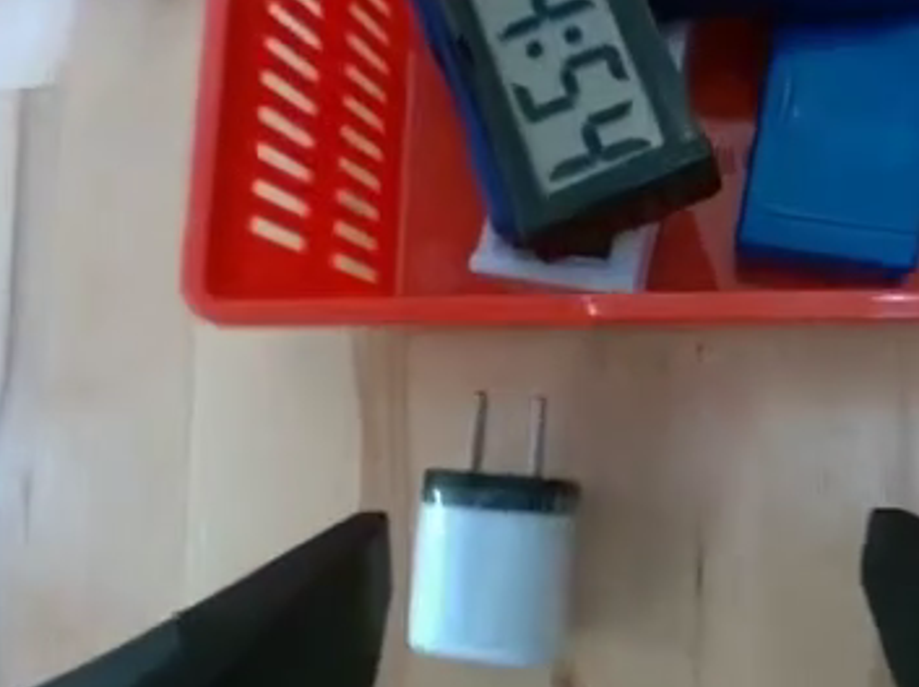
> Measured perpendicular to the gripper's pointing axis, is the small white plug block at (493, 563) more than 5 cm away?
No.
> Does a move to the right take the gripper away from the small display clock?
Yes.
> Given the small display clock, is the small white plug block at (493, 563) down or up from it in the picture?
Down.
> do the fingertips undershoot the small white plug block at (493, 563) when the gripper goes 2.4 cm forward?
Yes.
